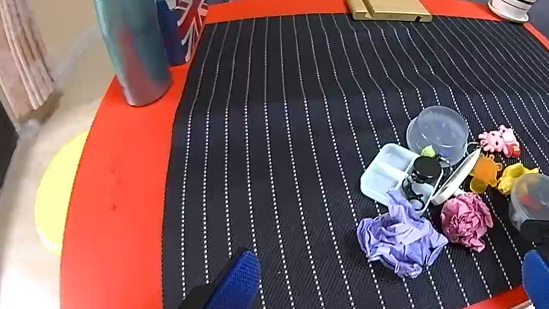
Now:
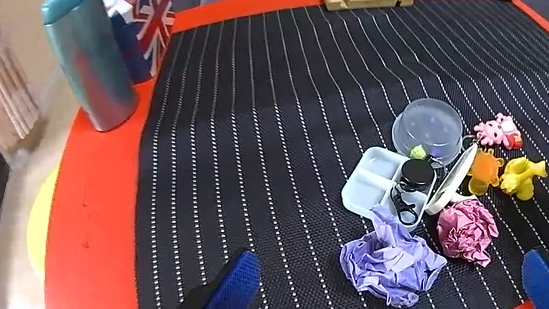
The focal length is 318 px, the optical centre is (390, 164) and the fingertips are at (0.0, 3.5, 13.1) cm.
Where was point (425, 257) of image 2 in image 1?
[430, 235]
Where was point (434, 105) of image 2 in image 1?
[446, 112]
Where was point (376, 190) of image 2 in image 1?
[390, 180]
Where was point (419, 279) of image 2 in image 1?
[423, 255]
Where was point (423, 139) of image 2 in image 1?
[434, 141]
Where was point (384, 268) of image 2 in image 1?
[395, 240]
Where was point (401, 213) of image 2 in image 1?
[410, 200]
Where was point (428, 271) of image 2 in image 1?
[431, 248]
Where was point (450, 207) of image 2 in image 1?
[453, 198]
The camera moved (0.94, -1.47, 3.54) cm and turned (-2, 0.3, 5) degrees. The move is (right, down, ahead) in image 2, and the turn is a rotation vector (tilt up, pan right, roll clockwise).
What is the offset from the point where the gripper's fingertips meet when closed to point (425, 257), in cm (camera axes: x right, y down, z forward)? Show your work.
Same point in image 1: (430, 235)
Lens distortion: small
With the camera's turn undone = (430, 235) rotated by (2, -0.3, -5) degrees = (434, 220)
Shift in y = 220 − 257 = -37 px
Pixels from centre = 220 − 164 = 56 px
Depth = (focal length × move down − pixels from centre × move ahead) / shift = (318 × (-1.47) − 56 × 3.54) / (-37) = (-467.46 − 198.24) / (-37) = -665.7 / (-37) = 18.0 cm
Right of the camera ≈ 2.0 cm
Down from the camera ≈ 5.5 cm
From the fingertips = (right, down, depth) − fingertips = (2.0, 5.5, 18.0) − (0.0, 3.5, 13.1) = (2.0, 2.0, 4.9) cm
Between the fingers? no
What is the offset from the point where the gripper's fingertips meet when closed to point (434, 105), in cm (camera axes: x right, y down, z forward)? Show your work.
Same point in image 1: (446, 112)
Lens distortion: small
With the camera's turn undone = (446, 112) rotated by (2, -0.3, -5) degrees = (439, 96)
Shift in y = 96 − 105 = -9 px, too small to triangulate
Depth by eye ≈ 26.2 cm
Right of the camera = (x − centre x) × depth / focal length = (434 − 390) × 26.2 / 318 = 3.6 cm
Down from the camera = (y − centre y) × depth / focal length = (105 − 164) × 26.2 / 318 = -4.9 cm
From the fingertips = (right, down, depth) − fingertips = (3.6, -4.9, 26.2) − (0.0, 3.5, 13.1) = (3.6, -8.4, 13.1) cm
Between the fingers? no
